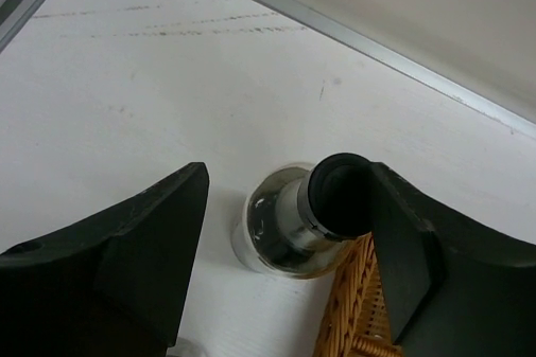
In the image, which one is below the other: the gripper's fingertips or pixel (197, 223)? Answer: pixel (197, 223)
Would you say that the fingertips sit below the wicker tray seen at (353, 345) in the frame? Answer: no
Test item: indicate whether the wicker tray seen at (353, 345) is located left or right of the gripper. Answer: right
